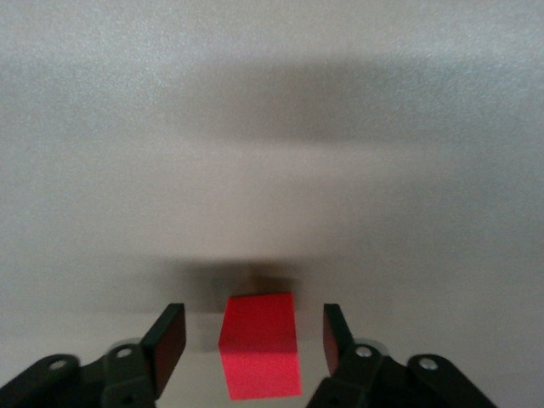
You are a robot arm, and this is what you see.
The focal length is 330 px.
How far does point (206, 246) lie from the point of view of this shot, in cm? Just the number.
16
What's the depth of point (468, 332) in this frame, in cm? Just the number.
18
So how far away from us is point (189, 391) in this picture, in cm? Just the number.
19
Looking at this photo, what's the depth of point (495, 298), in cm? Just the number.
17
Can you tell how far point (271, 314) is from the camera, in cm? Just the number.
16
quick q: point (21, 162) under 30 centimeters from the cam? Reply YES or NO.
YES.
